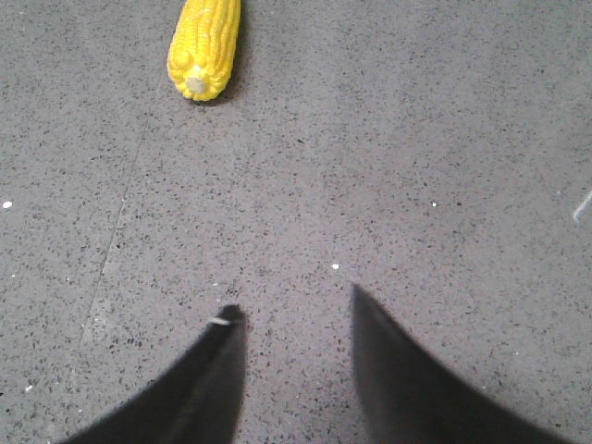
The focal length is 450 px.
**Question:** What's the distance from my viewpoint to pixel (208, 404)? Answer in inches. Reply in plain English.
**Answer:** The camera sees pixel (208, 404) at a depth of 2.8 inches.

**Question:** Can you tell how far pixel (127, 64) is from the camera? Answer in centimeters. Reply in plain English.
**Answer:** Pixel (127, 64) has a depth from the camera of 40.4 centimeters.

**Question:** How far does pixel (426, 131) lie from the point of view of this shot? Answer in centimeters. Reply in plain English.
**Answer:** Relative to the camera, pixel (426, 131) sits at a depth of 36.0 centimeters.

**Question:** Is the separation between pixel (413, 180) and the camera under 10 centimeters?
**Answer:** no

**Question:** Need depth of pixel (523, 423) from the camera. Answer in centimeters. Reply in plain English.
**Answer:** Pixel (523, 423) is at a depth of 6.5 centimeters.

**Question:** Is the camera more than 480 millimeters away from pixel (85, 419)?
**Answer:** no

